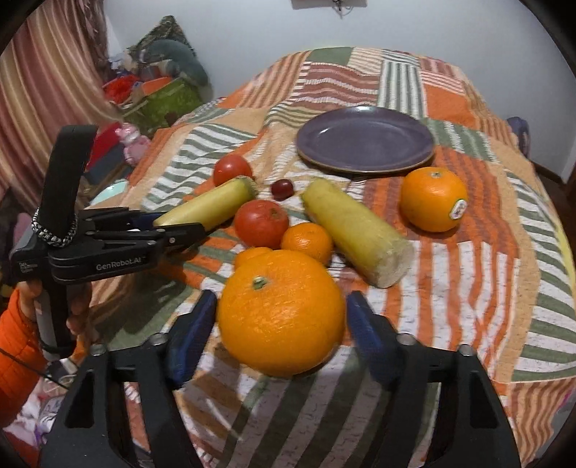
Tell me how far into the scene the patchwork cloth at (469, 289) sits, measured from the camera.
117 millimeters

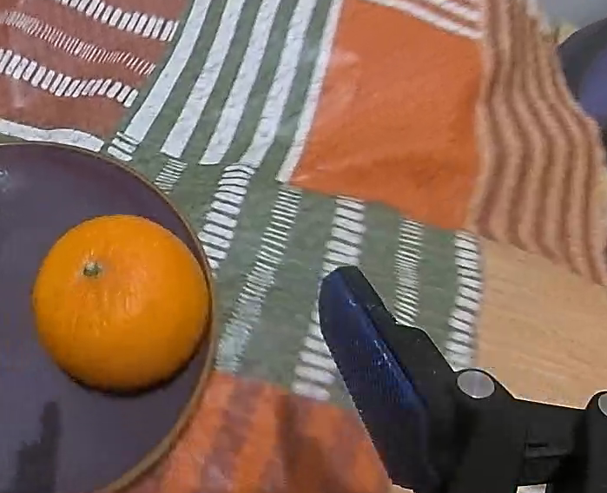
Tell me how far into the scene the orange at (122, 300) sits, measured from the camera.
177 millimeters

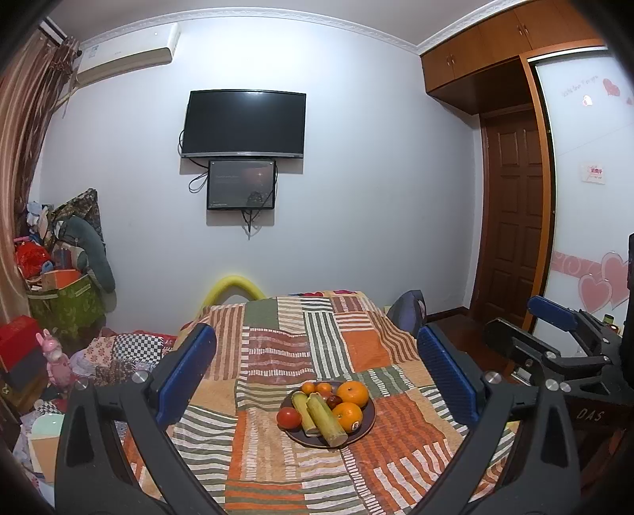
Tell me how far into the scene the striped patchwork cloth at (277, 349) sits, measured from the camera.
634 millimeters

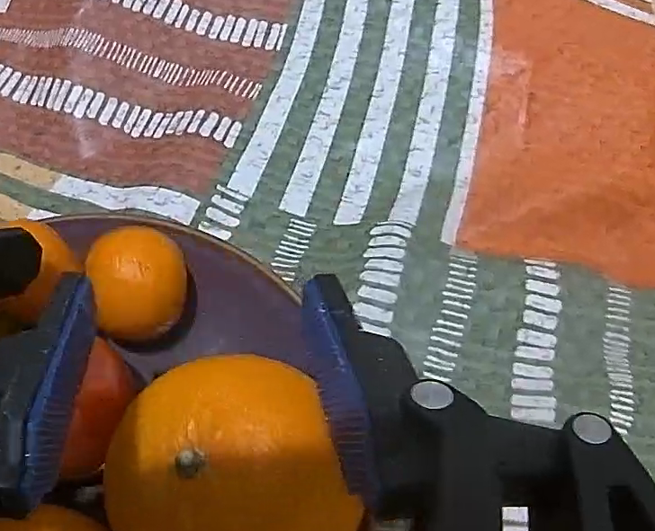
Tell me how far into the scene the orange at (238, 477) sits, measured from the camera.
116 millimeters

